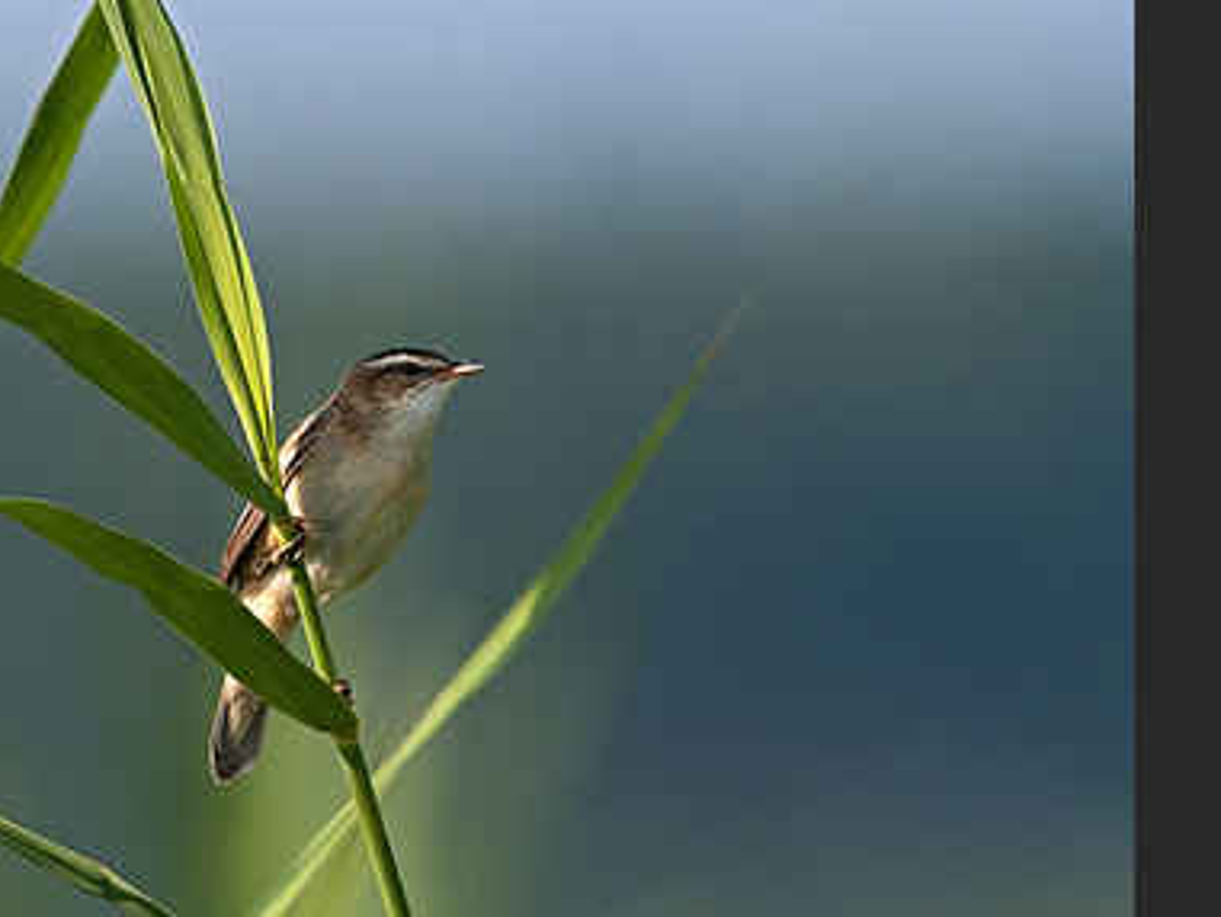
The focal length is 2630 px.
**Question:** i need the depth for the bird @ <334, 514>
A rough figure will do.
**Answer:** The range from the camera to the bird @ <334, 514> is 0.60 m.

